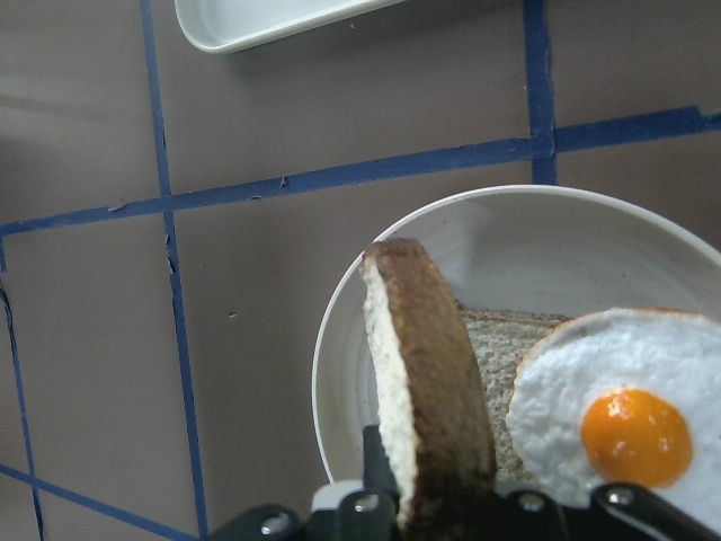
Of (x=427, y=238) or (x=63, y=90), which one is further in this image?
(x=63, y=90)

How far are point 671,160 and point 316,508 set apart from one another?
0.171 metres

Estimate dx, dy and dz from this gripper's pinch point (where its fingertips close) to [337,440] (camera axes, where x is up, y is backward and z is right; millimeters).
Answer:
(-27, -102, -24)

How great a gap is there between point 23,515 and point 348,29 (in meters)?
0.553

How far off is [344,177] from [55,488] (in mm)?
417

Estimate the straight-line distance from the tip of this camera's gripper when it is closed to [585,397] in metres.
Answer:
0.074

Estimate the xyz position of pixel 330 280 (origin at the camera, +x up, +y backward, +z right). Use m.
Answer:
(-0.005, -0.280, -0.017)

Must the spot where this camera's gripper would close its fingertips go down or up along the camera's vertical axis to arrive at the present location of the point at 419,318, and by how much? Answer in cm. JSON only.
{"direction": "up", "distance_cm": 4.7}

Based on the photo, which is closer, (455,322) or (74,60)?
(455,322)

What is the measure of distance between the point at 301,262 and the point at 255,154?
6.8cm

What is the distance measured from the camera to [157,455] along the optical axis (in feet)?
1.255

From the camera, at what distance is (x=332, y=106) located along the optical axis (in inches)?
10.51

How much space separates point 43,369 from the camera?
1.504 ft

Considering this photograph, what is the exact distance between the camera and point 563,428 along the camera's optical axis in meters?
0.192

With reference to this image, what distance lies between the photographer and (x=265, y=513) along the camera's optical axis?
0.350 feet

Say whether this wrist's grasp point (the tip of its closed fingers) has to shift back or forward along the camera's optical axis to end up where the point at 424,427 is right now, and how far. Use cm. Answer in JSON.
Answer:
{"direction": "back", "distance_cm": 5.1}

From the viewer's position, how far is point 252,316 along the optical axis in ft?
1.031

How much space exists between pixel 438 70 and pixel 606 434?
16.4 centimetres

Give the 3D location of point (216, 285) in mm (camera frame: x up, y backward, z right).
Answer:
(-9, -328, -91)

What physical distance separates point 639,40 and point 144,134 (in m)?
0.293

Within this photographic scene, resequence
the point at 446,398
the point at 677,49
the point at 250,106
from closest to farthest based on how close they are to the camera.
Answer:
the point at 446,398 < the point at 677,49 < the point at 250,106

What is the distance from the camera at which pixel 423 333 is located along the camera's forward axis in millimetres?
114

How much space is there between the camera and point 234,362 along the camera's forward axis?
0.327 metres

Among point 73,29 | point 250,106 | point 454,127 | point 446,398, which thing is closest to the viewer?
point 446,398

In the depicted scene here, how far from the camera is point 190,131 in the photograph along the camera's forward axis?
1.066ft

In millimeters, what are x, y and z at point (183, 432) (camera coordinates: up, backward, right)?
(-112, -363, -125)
